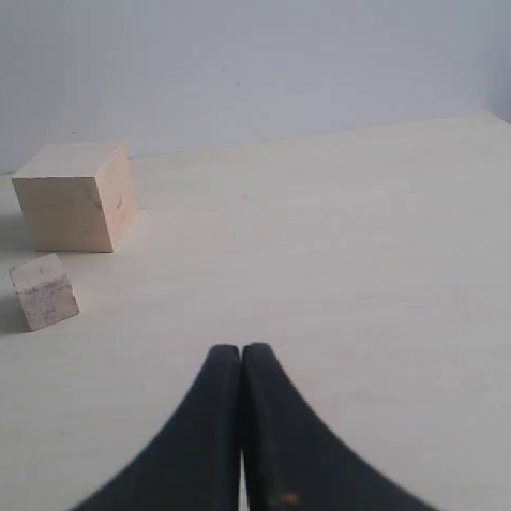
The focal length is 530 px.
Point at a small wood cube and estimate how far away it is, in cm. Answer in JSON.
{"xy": [75, 188], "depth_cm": 44.9}
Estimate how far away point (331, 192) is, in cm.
55.7
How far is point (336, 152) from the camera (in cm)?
63.7
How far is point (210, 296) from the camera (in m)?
0.426
